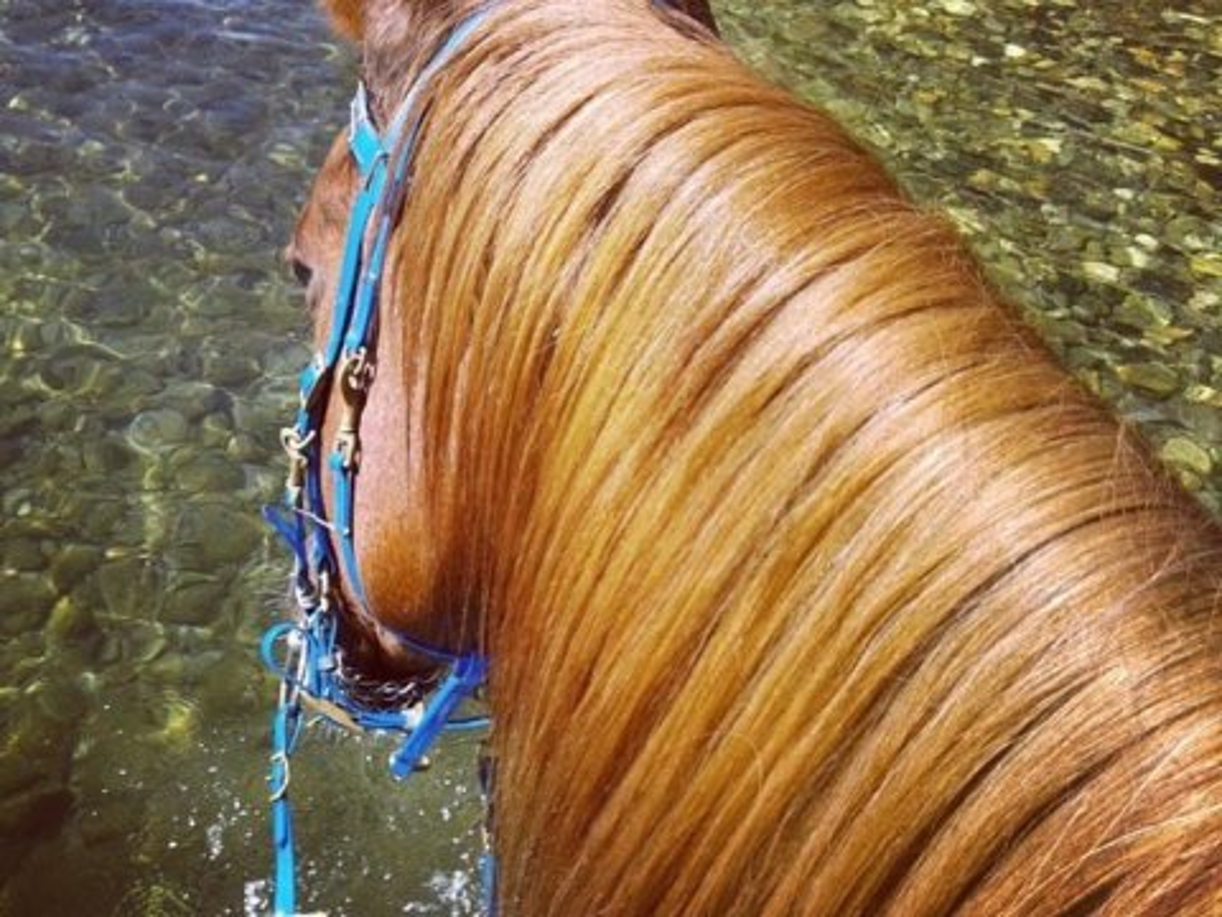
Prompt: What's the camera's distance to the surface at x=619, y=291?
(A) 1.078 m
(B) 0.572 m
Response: (A) 1.078 m

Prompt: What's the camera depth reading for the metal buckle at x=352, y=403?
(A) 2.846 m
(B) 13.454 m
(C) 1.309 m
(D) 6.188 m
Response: (C) 1.309 m

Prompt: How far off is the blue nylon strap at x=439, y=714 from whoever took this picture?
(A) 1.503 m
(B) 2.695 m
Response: (A) 1.503 m

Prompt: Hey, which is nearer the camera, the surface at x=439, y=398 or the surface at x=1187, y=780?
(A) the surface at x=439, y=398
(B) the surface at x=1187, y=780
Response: (B) the surface at x=1187, y=780

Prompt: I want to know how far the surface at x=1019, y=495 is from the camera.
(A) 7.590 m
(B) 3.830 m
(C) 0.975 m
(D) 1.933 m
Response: (C) 0.975 m

